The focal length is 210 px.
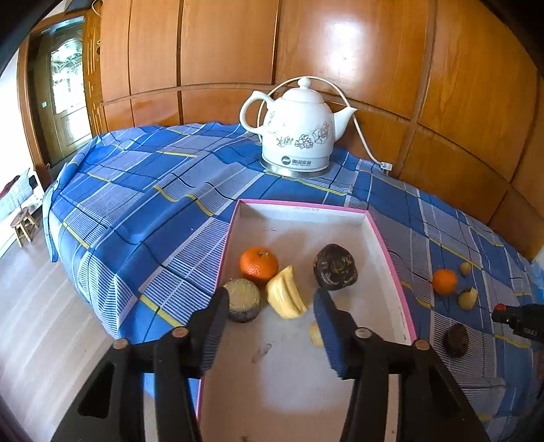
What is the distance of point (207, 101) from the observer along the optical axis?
0.58 meters

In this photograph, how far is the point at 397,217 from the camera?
1.088 ft

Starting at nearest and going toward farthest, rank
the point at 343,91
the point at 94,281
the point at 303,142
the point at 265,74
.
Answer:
the point at 94,281 < the point at 303,142 < the point at 343,91 < the point at 265,74

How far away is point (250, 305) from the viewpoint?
17.2 cm

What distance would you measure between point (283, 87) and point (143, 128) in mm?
553

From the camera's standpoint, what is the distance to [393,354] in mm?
62

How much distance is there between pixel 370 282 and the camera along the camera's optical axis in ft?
0.74

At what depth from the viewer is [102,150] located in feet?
1.62

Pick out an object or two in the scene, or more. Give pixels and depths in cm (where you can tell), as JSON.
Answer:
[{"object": "dark wrinkled fruit", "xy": [335, 267], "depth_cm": 20.8}, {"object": "small yellow fruit", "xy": [315, 335]}, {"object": "pink-rimmed tray", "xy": [354, 306], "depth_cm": 20.3}, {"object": "white electric kettle", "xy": [299, 131], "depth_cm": 33.6}, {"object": "floor", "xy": [41, 323]}]

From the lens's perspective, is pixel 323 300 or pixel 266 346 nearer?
pixel 323 300

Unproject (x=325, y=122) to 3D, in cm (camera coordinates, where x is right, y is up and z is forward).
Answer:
(10.2, 21.2, 33.5)

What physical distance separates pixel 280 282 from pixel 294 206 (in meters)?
0.13

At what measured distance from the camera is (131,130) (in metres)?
0.58

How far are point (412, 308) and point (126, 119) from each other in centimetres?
128.2

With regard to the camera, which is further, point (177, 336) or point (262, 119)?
point (262, 119)

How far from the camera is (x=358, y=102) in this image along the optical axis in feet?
1.36

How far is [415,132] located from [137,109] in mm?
1091

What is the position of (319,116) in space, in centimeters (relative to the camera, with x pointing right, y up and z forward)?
(8.9, 21.9, 32.7)
